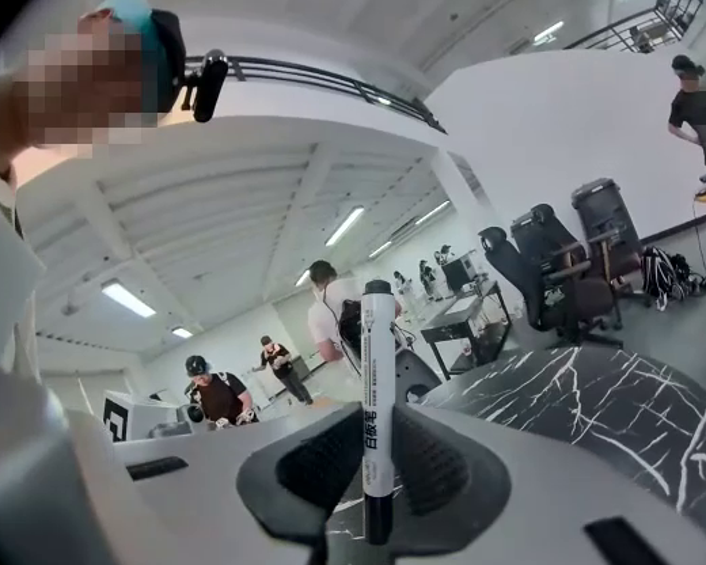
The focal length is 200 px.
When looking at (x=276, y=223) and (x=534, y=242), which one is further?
(x=276, y=223)

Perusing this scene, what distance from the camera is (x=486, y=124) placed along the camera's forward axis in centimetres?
246.9

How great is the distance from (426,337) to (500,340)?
0.856 m

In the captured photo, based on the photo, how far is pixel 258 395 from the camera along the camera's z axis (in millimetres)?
5072

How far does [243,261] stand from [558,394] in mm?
4075

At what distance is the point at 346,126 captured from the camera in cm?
155.5

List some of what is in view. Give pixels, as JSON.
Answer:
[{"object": "marker", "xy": [378, 387]}]

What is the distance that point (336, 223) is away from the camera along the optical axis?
4101 mm

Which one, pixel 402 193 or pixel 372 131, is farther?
pixel 402 193

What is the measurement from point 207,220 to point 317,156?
1.382m

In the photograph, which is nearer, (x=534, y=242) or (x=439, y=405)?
(x=439, y=405)

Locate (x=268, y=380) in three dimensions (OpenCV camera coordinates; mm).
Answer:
(-2438, 2708, 5263)

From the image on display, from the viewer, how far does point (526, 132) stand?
2.053 metres

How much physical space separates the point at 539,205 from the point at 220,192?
299.0 cm

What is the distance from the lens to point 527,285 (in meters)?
1.065

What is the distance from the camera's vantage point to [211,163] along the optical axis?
147.1cm

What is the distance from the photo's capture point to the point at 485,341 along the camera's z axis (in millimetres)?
1952

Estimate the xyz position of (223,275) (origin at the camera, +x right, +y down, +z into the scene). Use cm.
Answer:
(-234.5, -16.3, 347.7)
